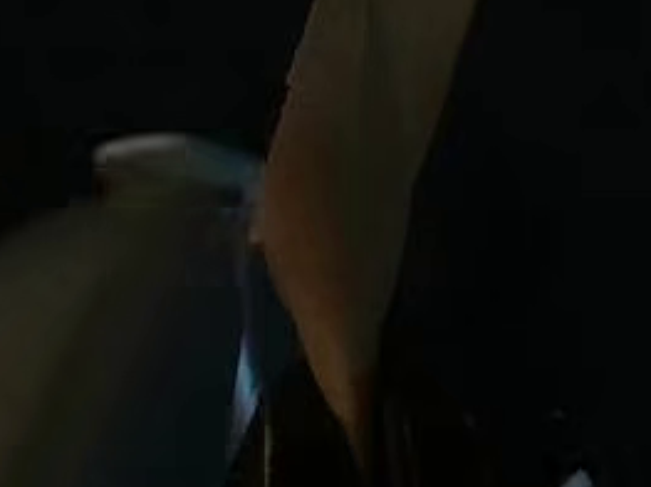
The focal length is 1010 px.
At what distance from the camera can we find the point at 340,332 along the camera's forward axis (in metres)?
0.090

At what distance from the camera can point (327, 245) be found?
0.299ft

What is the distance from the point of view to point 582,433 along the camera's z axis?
57.7cm

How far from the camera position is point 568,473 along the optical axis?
0.582 metres

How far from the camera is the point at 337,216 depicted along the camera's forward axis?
3.63 inches

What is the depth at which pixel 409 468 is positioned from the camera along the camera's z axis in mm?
81

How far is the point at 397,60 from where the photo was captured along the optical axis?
10.1 cm
